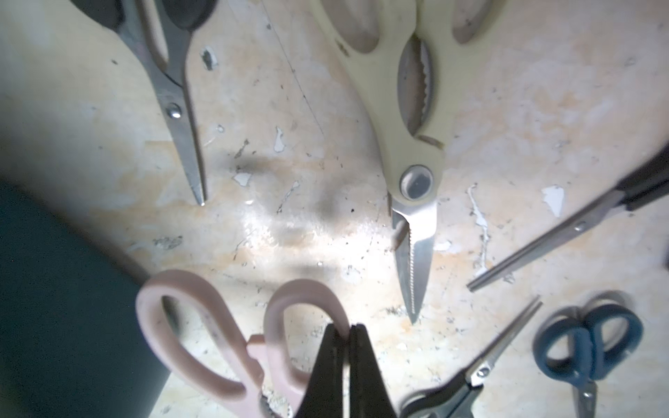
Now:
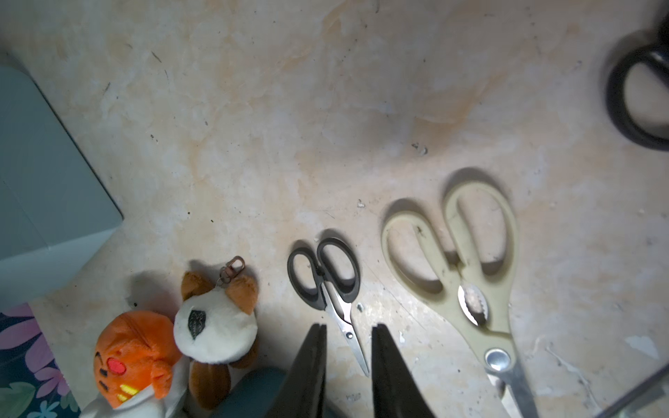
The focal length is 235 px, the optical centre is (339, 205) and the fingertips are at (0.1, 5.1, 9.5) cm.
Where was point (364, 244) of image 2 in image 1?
out of view
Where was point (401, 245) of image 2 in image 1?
out of view
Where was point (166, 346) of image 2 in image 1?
out of view
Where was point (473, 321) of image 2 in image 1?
[403, 112]
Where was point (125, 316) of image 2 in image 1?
out of view
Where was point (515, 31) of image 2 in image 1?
out of view
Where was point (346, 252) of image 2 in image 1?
out of view
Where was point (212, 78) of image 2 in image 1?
out of view
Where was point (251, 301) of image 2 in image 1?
out of view
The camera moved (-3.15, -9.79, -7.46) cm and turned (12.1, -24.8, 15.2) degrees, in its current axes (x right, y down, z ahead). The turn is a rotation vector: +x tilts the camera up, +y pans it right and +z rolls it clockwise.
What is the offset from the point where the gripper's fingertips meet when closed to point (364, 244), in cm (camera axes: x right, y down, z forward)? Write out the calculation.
In image 1: out of view, so can't triangulate
Depth ≈ 17.5 cm
Right of the camera ≈ 1.9 cm
Down from the camera ≈ 2.7 cm
Offset = (right, down, depth) - fingertips = (1.9, 2.7, 17.5) - (0.1, 5.1, 9.5) = (1.8, -2.4, 8.0) cm
Is that point where the fingertips would close? no
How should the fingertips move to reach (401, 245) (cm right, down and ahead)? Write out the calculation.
In image 1: out of view, so can't triangulate
Depth ≈ 16.8 cm
Right of the camera ≈ 4.4 cm
Down from the camera ≈ 2.6 cm
Offset = (right, down, depth) - fingertips = (4.4, 2.6, 16.8) - (0.1, 5.1, 9.5) = (4.3, -2.5, 7.3) cm
Is that point where the fingertips would close? no
